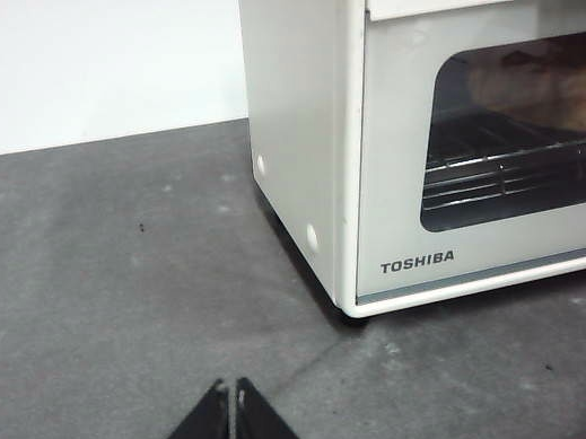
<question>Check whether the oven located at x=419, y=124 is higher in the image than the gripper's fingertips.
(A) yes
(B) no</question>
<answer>A</answer>
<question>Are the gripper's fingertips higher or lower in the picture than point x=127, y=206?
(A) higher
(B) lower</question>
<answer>B</answer>
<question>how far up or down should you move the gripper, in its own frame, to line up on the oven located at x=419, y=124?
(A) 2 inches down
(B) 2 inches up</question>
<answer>B</answer>
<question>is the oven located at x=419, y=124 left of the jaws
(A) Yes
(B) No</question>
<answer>B</answer>
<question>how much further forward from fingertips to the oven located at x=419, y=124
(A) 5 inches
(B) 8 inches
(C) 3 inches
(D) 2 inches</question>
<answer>A</answer>
